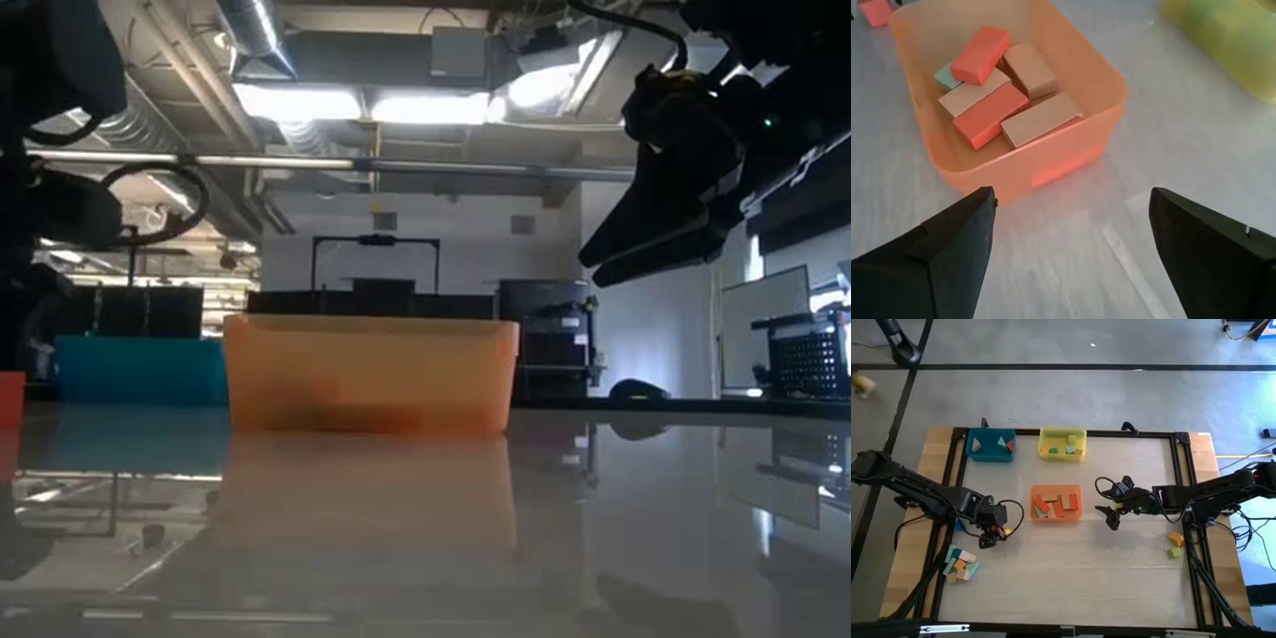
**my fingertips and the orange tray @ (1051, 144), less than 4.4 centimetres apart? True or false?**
False.

